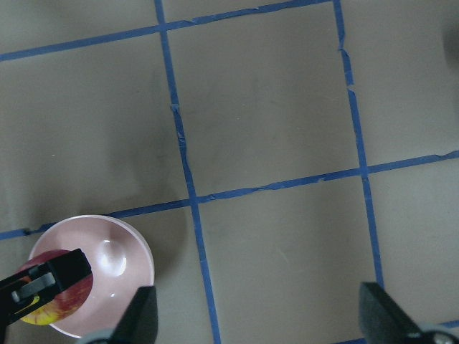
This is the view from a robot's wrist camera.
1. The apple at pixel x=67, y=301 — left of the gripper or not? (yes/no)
yes
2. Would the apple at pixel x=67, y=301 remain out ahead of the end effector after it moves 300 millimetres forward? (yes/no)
no
